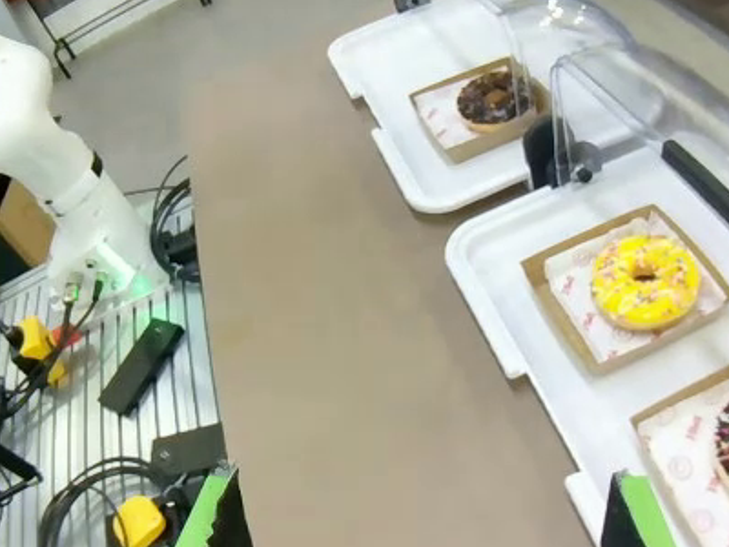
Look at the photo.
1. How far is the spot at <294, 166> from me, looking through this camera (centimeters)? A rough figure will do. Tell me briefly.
About 83 centimetres from the camera.
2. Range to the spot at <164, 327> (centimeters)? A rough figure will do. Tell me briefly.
91 centimetres, roughly.
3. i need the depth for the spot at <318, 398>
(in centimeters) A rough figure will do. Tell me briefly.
Approximately 59 centimetres.
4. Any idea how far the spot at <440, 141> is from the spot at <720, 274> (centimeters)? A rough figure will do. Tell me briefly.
36 centimetres
